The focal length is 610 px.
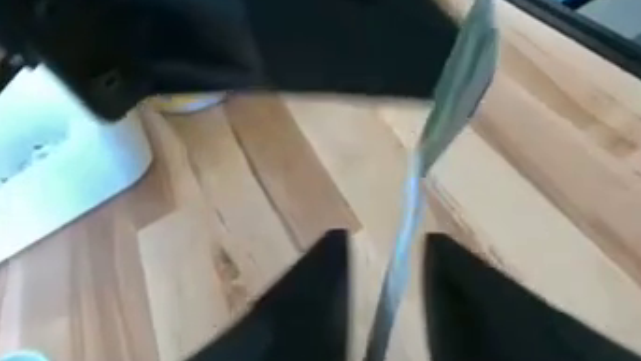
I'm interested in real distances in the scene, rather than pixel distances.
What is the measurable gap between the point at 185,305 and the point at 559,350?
310 mm

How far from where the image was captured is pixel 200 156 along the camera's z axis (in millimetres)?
449

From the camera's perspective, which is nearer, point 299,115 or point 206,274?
point 206,274

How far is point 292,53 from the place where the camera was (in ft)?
0.348

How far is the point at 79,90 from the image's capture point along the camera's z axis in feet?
0.400

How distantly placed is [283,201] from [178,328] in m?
0.098

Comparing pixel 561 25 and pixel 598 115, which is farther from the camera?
pixel 561 25

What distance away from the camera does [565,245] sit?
28.6 centimetres

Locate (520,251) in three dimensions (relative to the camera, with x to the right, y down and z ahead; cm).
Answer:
(9.8, 3.5, 29.3)

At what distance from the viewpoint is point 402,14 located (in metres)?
0.100

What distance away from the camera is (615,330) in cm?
25.1

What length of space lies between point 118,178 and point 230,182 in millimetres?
100

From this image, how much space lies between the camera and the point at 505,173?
0.331 metres

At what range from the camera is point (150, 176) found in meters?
0.455

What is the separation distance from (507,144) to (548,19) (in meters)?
0.120

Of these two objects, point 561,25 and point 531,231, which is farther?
point 561,25

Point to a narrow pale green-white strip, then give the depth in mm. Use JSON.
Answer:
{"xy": [458, 81], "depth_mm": 101}

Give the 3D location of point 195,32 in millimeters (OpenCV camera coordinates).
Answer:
(-24, -28, 115)
